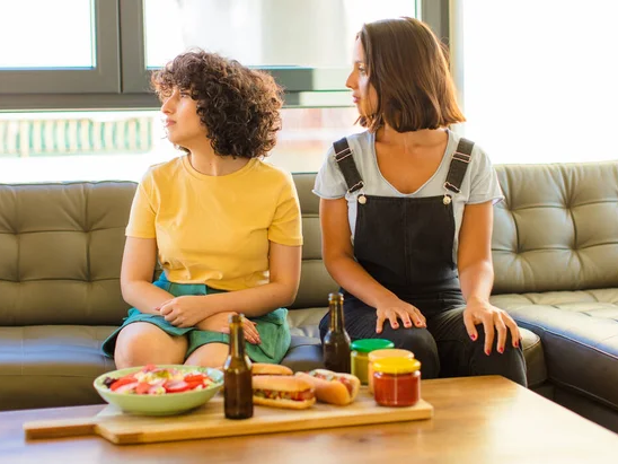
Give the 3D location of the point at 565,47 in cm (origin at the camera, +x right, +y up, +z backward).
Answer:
(104, 74, -352)

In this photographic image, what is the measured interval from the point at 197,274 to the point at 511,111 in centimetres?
171

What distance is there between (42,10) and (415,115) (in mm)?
1623

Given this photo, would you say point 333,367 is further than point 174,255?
No

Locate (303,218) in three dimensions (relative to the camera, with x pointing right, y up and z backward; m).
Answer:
(-0.02, 0.05, -2.93)

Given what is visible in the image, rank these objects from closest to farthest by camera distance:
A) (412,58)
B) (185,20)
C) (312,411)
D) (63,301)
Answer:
(312,411)
(412,58)
(63,301)
(185,20)

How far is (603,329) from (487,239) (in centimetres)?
42

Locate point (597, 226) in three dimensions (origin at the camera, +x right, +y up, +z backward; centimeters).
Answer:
(103, 2, -310)

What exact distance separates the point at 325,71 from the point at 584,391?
1.58 m

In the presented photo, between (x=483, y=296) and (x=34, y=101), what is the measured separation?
1833 mm

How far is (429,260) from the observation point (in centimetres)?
231

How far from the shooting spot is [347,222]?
2410 mm

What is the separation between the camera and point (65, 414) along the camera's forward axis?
1.60 metres

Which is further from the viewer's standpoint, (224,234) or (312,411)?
(224,234)

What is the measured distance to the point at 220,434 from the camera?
1481 millimetres

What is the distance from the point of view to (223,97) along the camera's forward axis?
7.80ft

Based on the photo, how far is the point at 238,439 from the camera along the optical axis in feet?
4.82

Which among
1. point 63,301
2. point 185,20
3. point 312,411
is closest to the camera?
point 312,411

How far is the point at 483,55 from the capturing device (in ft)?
11.3

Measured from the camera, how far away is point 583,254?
3089 mm

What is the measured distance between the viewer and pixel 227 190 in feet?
7.76

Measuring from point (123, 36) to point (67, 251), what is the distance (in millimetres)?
883

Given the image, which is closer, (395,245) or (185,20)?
(395,245)
